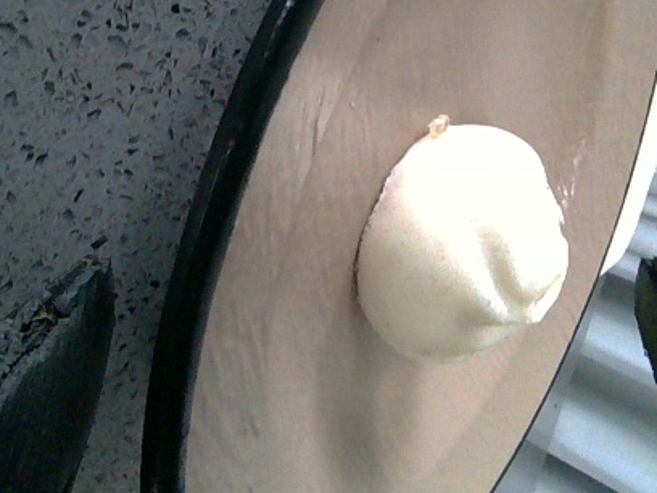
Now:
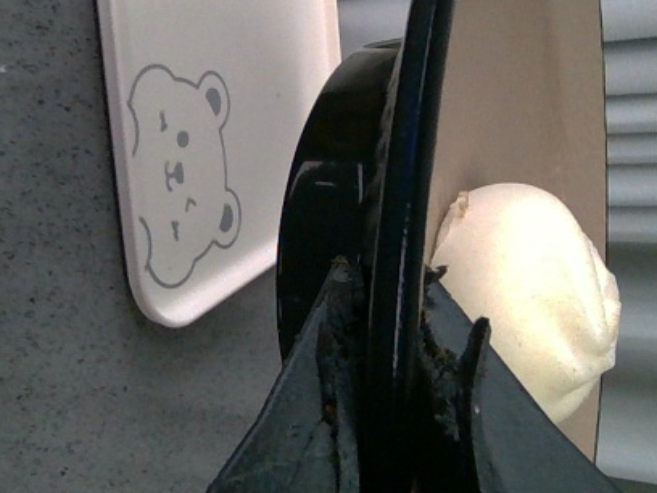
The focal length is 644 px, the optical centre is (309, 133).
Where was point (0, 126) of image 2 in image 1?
hidden
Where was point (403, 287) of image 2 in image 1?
on the gripper
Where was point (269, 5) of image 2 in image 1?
hidden
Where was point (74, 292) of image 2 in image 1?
hidden
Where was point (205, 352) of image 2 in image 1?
hidden
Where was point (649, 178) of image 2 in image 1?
out of view
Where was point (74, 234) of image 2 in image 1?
hidden
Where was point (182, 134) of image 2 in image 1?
hidden
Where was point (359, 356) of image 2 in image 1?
on the gripper
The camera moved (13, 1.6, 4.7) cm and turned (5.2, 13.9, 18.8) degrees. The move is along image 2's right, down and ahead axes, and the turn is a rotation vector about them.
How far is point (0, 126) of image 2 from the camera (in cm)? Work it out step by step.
In image 1: hidden, so can't triangulate
Depth ≈ 23.3 cm
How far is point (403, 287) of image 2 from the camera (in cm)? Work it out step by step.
In image 1: it moves with the camera, so can't triangulate
Depth ≈ 7.4 cm
